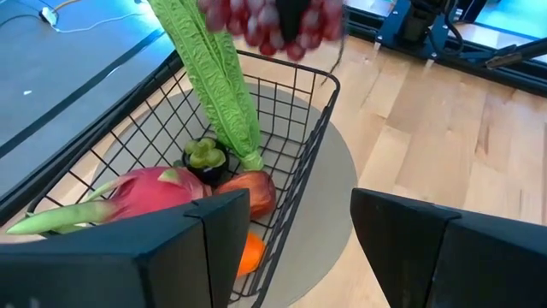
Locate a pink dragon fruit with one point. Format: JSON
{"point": [146, 192]}
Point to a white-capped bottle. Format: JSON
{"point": null}
